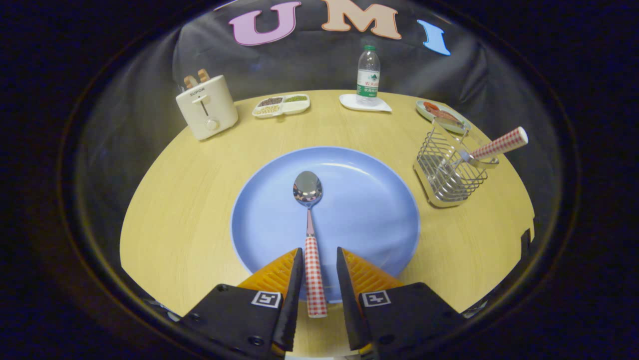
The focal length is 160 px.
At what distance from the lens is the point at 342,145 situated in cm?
28.6

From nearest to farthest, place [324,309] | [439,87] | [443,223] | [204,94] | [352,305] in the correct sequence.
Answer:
[352,305]
[324,309]
[443,223]
[204,94]
[439,87]

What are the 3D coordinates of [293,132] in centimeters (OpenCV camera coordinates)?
(-6.1, -12.8, 31.8)

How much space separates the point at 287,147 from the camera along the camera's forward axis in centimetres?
28.6

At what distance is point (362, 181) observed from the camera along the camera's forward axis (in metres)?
0.215

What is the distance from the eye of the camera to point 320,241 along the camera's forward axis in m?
0.168

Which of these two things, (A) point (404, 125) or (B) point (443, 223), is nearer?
(B) point (443, 223)

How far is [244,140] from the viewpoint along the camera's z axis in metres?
0.309

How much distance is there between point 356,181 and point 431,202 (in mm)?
120

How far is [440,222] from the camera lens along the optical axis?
0.179m

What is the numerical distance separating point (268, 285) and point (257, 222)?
0.109 metres

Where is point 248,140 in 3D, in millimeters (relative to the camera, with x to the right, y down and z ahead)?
(-156, -111, 307)

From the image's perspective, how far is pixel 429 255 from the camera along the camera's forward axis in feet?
0.497

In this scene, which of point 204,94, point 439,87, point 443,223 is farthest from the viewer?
point 439,87

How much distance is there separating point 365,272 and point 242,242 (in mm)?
126

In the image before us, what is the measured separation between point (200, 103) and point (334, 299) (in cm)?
44.7

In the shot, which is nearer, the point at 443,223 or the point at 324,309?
the point at 324,309

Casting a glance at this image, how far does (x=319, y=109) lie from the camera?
1.297ft

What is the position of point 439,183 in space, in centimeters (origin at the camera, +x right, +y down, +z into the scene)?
(15.3, -0.5, 17.6)

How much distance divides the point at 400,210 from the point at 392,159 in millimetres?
124

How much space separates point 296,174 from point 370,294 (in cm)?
19.2

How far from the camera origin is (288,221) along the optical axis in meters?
0.184

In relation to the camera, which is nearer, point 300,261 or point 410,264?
point 300,261
